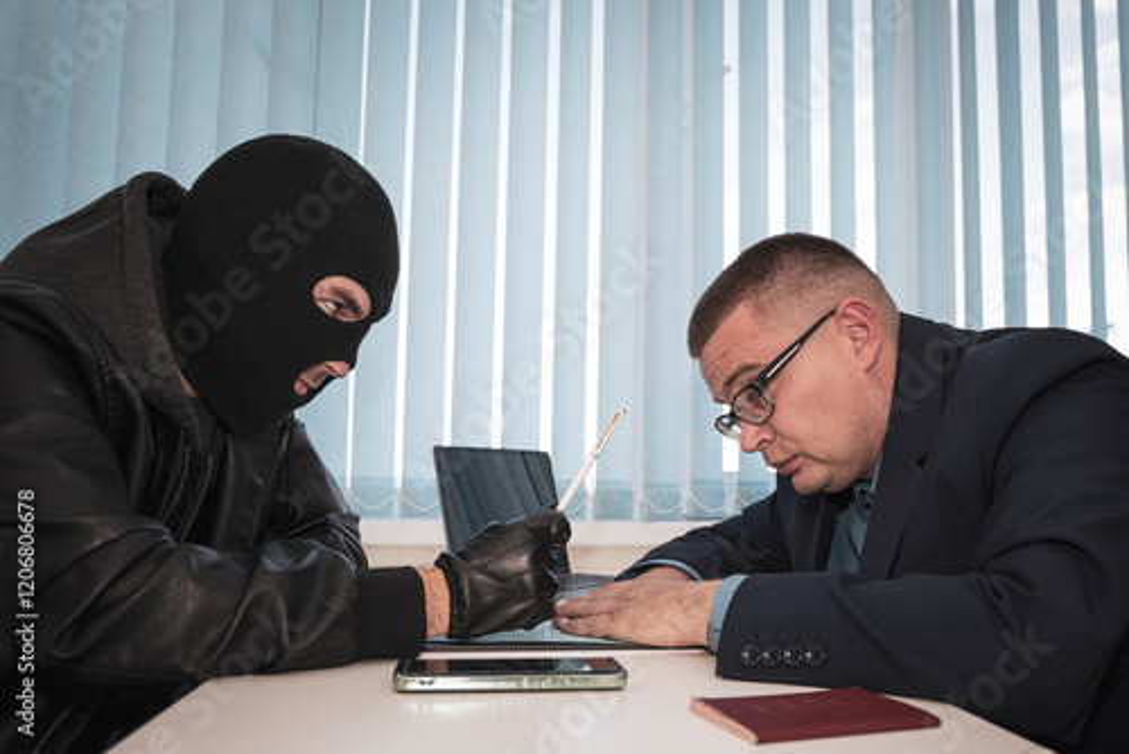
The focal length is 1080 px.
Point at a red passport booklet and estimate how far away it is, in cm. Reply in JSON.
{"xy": [811, 714], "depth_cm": 58.4}
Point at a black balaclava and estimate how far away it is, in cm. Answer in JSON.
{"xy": [272, 274], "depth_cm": 88.2}
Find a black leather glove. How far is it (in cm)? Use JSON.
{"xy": [504, 574], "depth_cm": 77.3}
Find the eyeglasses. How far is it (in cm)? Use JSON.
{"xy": [757, 393], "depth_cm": 94.0}
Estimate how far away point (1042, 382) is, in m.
0.802
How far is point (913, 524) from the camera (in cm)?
83.2
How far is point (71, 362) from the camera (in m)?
0.761
